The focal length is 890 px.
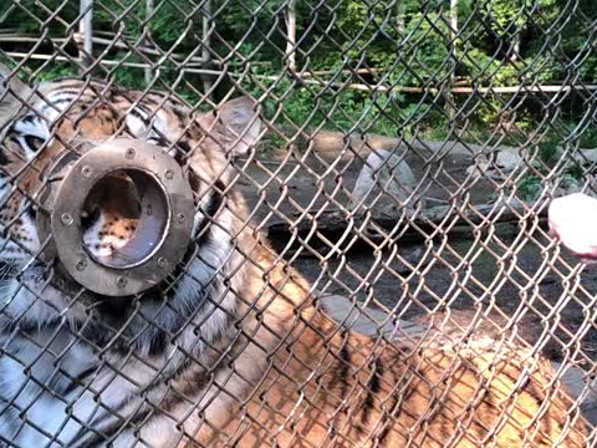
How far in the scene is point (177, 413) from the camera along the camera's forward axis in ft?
7.75

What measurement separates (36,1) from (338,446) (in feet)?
4.70

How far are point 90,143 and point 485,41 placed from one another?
44.8 ft

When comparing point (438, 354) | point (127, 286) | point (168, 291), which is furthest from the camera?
point (438, 354)

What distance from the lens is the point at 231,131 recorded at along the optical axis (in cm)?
233

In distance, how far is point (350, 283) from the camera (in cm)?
637

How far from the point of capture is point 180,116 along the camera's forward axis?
98.0 inches

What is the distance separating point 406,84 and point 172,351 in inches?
442

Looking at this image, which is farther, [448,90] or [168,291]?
[448,90]

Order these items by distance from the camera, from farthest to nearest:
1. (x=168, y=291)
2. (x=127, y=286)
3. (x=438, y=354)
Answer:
(x=438, y=354) → (x=168, y=291) → (x=127, y=286)

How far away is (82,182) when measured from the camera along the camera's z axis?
6.04ft

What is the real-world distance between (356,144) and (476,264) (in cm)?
531

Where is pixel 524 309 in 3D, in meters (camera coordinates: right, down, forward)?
(0.66, 0.25, 2.63)

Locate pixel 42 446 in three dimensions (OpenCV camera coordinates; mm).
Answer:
(-682, 592, 2375)

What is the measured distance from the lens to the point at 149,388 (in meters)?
2.32

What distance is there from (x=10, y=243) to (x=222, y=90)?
12.5 meters

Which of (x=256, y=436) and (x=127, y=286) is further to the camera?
(x=256, y=436)

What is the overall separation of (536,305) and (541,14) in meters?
3.78

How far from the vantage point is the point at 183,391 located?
93.4 inches

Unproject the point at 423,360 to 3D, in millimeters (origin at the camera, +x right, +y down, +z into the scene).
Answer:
(367, 400, 2619)

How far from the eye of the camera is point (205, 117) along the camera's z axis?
101 inches

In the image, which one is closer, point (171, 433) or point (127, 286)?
point (127, 286)

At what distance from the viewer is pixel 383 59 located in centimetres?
1338
